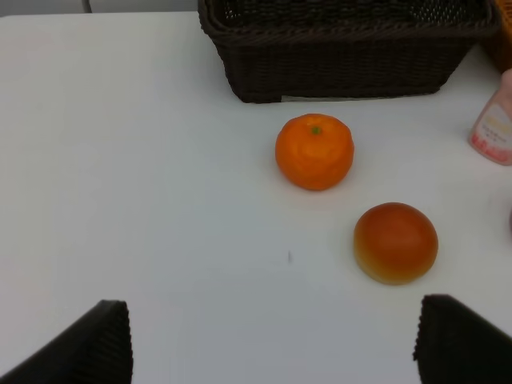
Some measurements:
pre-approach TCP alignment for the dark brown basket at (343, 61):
77 mm to the right, 12 mm up
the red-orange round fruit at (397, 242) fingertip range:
251 mm
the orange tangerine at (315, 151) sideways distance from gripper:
45 mm to the right
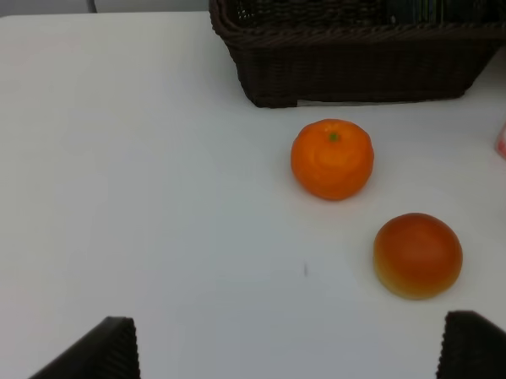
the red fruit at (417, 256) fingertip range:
250 mm
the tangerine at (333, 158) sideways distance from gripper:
45 mm to the right
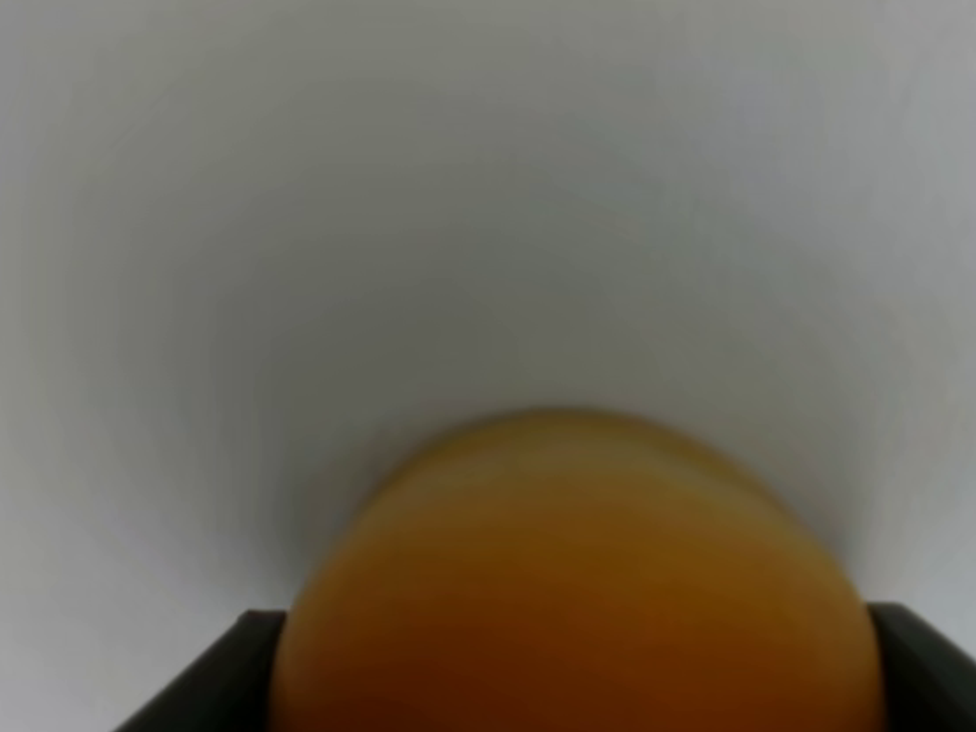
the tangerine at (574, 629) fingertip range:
40 mm
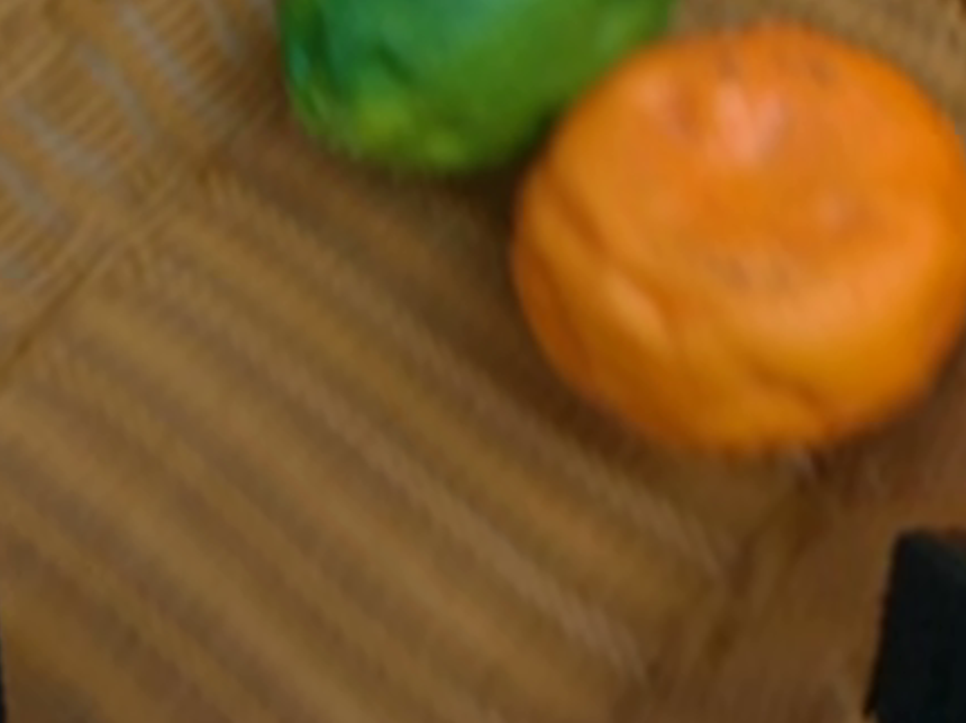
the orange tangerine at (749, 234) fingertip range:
99 mm
